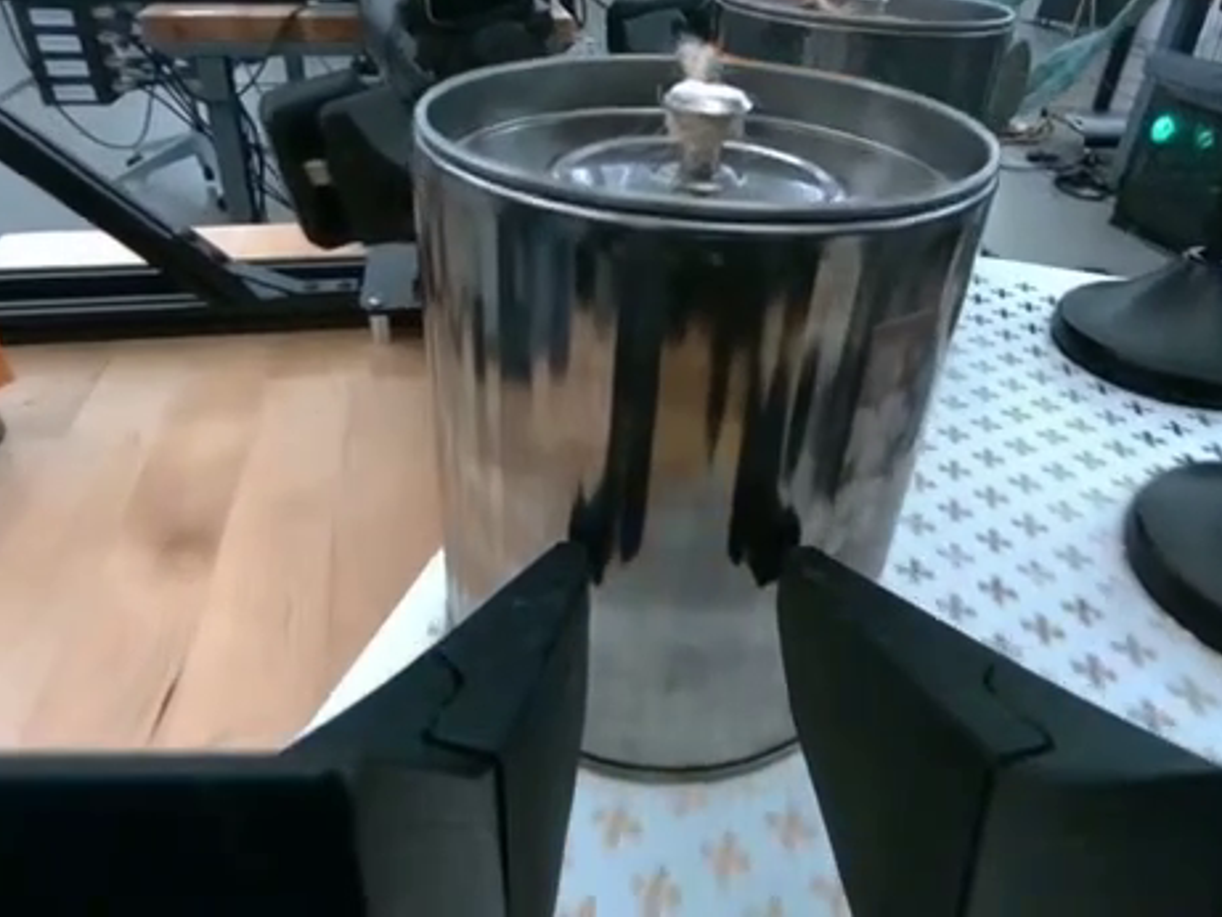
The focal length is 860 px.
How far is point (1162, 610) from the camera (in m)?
0.17
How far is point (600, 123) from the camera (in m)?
0.13
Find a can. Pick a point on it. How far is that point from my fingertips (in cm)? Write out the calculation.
Where the fingertips would meet: pixel (698, 583), depth ≈ 10.9 cm
Can: pixel (698, 250), depth ≈ 8.4 cm
Forward = object depth − fingertip depth = 8.4 − 10.9 = -2.5 cm
Right of the fingertips ≈ -0.2 cm
Down from the fingertips ≈ -3.7 cm
Straight-line distance = √(forward² + right² + down²) = √((-2.5)² + (-0.2)² + (-3.7)²) = 4.5 cm
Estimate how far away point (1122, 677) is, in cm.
15.1
